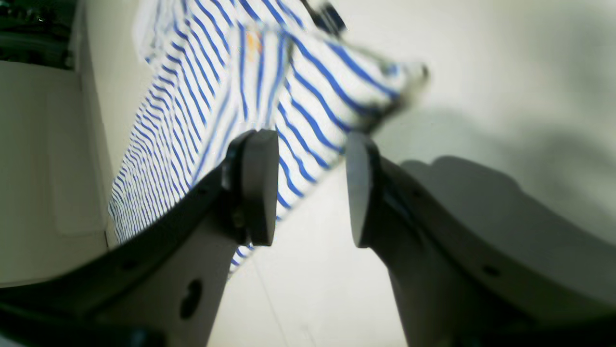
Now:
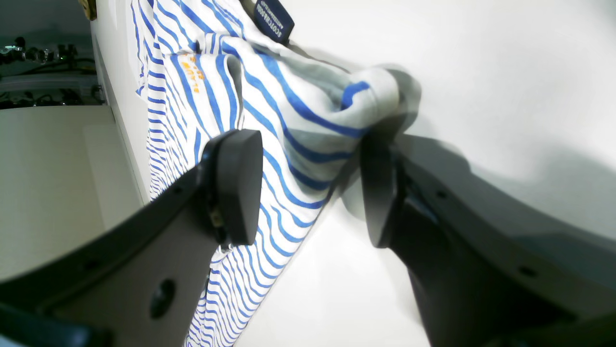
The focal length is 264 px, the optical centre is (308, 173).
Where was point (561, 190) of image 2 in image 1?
[518, 151]
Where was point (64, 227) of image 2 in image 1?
[24, 181]
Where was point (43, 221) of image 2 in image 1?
[2, 170]
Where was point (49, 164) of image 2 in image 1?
[23, 113]
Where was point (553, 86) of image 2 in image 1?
[522, 97]
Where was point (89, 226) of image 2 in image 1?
[51, 186]
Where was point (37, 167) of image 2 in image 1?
[8, 113]
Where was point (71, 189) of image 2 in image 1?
[41, 143]
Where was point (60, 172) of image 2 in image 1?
[33, 124]
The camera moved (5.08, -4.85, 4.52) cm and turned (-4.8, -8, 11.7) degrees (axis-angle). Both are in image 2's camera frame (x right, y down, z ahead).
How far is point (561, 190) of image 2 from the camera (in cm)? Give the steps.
Match in image 1: (518, 151)
Lens distortion: small
With the camera's turn undone = (518, 151) rotated by (4.8, 8, -11.7) degrees = (578, 71)
Disparity in y = 71 - 190 = -119 px
Pixels from centre = 71 - 173 = -102 px
Depth = (focal length × move down - pixels from centre × move ahead) / disparity = (264 × (-4.85) - (-102) × 4.52) / (-119) = (-1280.4 - (-461.04)) / (-119) = -819.36 / (-119) = 6.9 cm
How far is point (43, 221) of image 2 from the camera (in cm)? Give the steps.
Match in image 1: (2, 170)
Lens distortion: too large to triangulate
Depth by eye ≈ 66.8 cm
